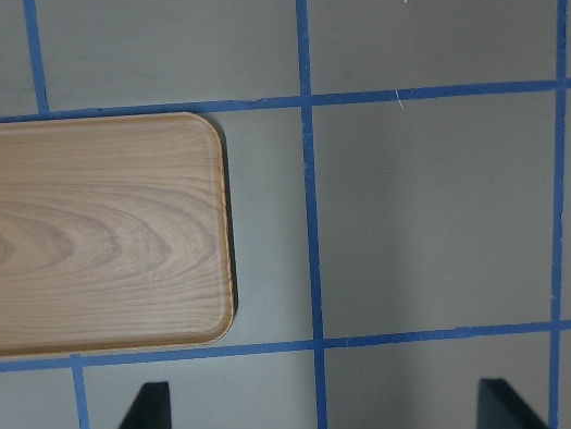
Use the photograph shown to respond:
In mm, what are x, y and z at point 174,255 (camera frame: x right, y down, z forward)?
(-108, 40, 490)

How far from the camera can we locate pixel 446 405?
528 mm

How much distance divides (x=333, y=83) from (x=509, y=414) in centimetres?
38.8

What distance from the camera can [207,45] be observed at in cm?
46.3

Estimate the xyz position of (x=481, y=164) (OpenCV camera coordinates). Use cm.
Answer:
(19.0, -4.8, 49.0)

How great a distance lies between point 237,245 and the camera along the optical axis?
19.42 inches

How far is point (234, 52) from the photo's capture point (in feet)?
1.527

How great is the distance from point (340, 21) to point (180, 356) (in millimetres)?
360

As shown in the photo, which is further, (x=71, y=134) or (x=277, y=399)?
(x=277, y=399)

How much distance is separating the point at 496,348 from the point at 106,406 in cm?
40.4

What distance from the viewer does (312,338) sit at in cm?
51.1

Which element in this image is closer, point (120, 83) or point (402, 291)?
point (120, 83)

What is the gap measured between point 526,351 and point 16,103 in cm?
55.7

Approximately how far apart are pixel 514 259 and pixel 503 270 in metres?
0.016

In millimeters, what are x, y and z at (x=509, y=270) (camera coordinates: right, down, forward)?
(225, 56, 508)

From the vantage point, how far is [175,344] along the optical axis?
500mm

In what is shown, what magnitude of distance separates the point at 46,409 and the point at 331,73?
1.440ft

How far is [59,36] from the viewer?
45.7cm

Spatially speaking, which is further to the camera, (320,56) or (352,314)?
(352,314)

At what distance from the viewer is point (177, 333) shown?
0.502 metres

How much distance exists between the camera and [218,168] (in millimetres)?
478
